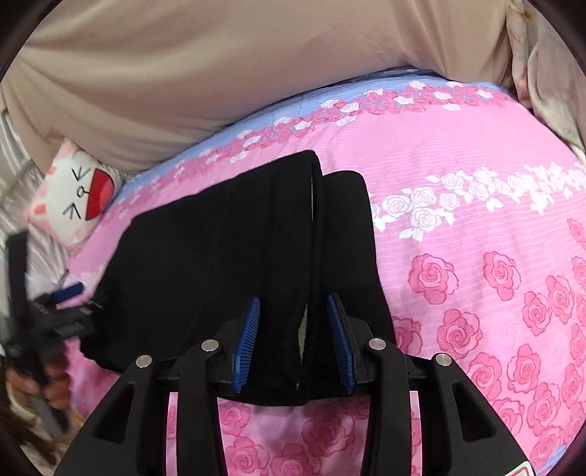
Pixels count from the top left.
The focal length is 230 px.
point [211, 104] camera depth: 39.9 cm
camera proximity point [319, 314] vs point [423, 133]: point [319, 314]
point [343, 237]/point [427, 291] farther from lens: point [343, 237]
